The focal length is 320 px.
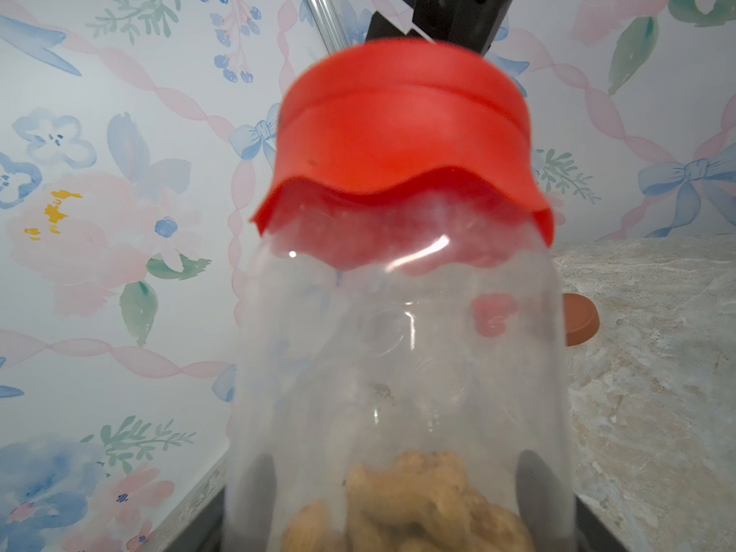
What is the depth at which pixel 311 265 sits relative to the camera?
69 mm

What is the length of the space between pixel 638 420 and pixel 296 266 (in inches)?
15.23

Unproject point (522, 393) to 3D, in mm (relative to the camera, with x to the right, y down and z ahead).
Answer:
(36, 25, 71)

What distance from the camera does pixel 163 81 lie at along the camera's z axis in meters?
0.537

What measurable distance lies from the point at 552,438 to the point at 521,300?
3.2cm

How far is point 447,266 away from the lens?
2.67 inches

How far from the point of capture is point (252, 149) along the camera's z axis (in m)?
0.625

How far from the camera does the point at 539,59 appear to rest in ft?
1.630

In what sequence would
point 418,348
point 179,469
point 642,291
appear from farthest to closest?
1. point 179,469
2. point 642,291
3. point 418,348

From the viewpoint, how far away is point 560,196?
1.932 feet

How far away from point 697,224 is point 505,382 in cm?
64.8

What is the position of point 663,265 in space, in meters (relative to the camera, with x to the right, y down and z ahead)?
(0.424, -0.015, 0.428)

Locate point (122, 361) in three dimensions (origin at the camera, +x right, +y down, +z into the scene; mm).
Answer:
(-354, 116, 503)

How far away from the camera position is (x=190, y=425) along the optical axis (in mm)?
557

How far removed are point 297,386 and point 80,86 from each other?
614 millimetres

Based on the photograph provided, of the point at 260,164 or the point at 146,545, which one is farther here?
the point at 260,164

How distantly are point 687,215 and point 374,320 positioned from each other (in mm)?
665

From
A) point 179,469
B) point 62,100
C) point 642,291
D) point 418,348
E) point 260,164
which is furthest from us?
point 260,164

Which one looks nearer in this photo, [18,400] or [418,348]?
[418,348]

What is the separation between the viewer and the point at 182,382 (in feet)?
1.808

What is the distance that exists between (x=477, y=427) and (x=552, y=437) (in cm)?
2.9

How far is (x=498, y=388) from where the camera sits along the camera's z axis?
67mm
